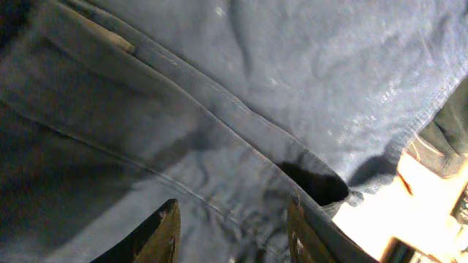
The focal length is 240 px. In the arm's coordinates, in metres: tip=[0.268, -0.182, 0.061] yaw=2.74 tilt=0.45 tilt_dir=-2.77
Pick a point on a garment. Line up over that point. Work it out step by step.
Garment: at (259, 84)
Spot straight below the gripper: (199, 171)
Offset right in the picture ≈ 0.039 m
Offset up in the picture ≈ 0.057 m
Picture right, in the arm's axes = (cos(yaw), sin(yaw)) = (cos(2.74), sin(2.74)) = (-0.920, 0.391)
Picture up, in the arm's axes = (-sin(yaw), cos(yaw)) = (-0.391, -0.920)
Move = offset right × picture right + offset up × picture up = 0.039 × (-0.920, 0.391) + 0.057 × (-0.391, -0.920) = (-0.058, -0.037) m
Target = tip + move = (0.268, -0.182) + (-0.058, -0.037) = (0.210, -0.219) m
Distance to move = √((-0.058)² + (-0.037)²) = 0.069 m
Already lined up (within 0.02 m)? 0.069 ≥ 0.02, so no
